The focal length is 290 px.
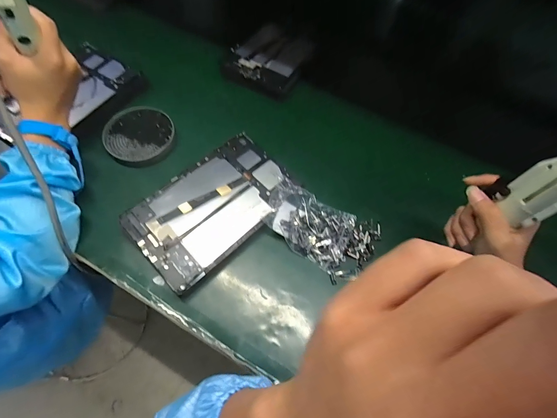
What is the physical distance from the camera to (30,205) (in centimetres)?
37.7

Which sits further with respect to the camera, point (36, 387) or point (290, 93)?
point (36, 387)

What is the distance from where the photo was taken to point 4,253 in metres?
0.344

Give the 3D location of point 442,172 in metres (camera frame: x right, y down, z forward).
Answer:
(0.290, -0.065, 0.520)

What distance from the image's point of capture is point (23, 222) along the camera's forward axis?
375 millimetres

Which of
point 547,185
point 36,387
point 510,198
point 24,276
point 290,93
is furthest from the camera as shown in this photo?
point 36,387

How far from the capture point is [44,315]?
20.46 inches

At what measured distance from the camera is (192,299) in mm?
401

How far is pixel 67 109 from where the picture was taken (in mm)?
435

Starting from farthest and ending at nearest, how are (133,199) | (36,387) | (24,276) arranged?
(36,387)
(133,199)
(24,276)

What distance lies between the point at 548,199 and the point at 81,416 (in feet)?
4.314

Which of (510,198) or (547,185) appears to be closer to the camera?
(547,185)

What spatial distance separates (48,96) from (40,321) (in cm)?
38.0

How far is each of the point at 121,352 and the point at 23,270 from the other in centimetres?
82.1

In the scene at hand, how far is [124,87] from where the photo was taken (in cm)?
54.4

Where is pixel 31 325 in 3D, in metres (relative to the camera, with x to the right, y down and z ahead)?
(-0.418, 0.197, 0.497)

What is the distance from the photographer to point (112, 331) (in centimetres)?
102.6

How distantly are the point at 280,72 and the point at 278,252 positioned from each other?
0.374 m

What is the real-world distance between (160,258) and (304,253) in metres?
0.200

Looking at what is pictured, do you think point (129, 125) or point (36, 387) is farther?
point (36, 387)

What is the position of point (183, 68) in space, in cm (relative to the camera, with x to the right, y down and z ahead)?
(-21.2, -31.3, 65.2)

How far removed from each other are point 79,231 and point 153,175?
139mm

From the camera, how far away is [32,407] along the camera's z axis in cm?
95.0
